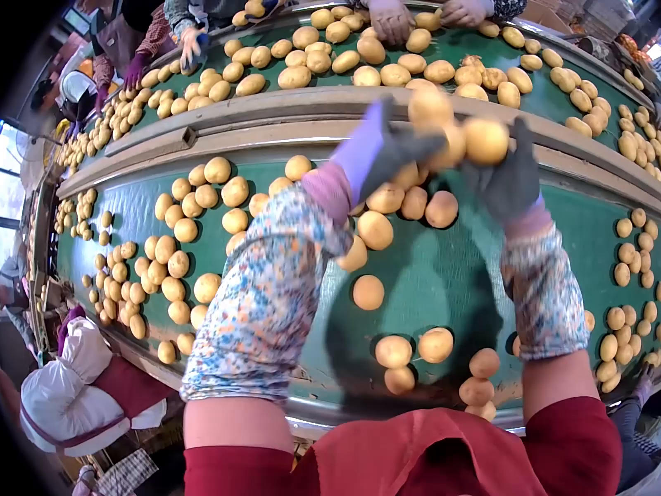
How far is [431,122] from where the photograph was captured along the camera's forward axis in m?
0.245

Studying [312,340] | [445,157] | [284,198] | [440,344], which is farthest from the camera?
[312,340]

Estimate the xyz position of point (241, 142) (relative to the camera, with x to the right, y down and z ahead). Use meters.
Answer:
(-0.190, -0.216, 0.473)

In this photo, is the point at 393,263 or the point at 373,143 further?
the point at 393,263

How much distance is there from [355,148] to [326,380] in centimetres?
40.0

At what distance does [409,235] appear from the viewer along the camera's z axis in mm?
424

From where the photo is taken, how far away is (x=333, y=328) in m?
0.441

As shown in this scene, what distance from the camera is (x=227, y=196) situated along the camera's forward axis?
47.2 centimetres

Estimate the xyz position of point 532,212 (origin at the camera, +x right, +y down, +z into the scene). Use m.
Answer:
(0.225, -0.044, 0.217)

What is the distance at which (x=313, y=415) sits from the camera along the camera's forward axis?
1.286 ft

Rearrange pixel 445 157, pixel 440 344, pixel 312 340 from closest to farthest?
pixel 445 157
pixel 440 344
pixel 312 340

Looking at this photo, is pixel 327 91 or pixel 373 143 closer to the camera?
pixel 373 143

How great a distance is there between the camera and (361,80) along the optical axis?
0.434 metres

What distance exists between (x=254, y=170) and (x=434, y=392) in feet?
1.854

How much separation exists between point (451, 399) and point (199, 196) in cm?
64.5

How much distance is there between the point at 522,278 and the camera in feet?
0.776

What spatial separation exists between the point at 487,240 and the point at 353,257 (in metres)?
0.244

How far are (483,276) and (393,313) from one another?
17.5 cm

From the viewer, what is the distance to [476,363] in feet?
1.120

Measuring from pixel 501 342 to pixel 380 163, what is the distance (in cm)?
39.6

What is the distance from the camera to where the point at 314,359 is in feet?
1.440

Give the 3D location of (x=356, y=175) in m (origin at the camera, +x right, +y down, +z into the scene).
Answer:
(0.021, -0.060, 0.204)
